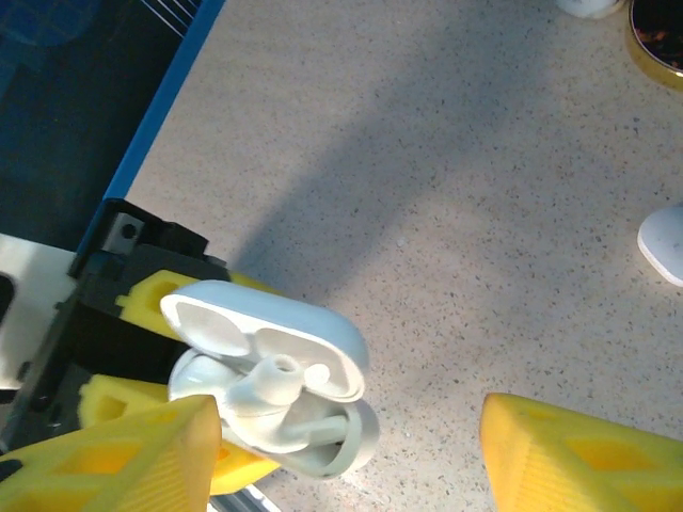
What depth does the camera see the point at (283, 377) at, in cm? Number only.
10.1

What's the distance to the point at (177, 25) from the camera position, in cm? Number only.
68.7

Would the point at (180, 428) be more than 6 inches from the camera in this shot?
no

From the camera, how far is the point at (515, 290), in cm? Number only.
34.8

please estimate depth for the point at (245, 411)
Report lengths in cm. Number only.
10.3

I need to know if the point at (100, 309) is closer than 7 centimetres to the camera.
no

